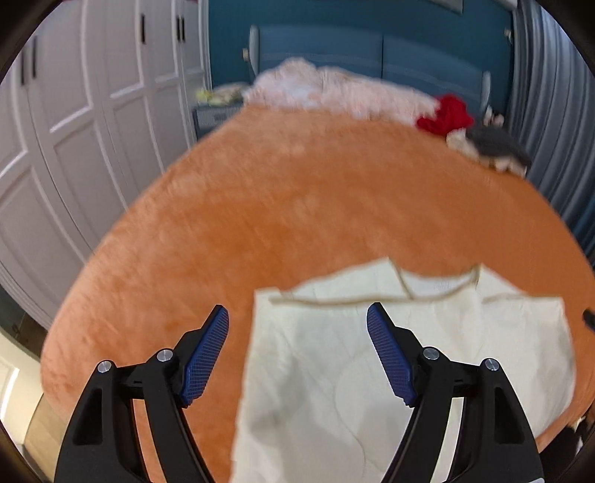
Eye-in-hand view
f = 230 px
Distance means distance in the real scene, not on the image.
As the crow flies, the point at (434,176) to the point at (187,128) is 165.4 cm.
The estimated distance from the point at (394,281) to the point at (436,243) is 17.3 cm.
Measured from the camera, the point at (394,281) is 30.9 cm away.
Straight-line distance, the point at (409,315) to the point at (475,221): 39.2 cm.
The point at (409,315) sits 26.8 cm from the camera.
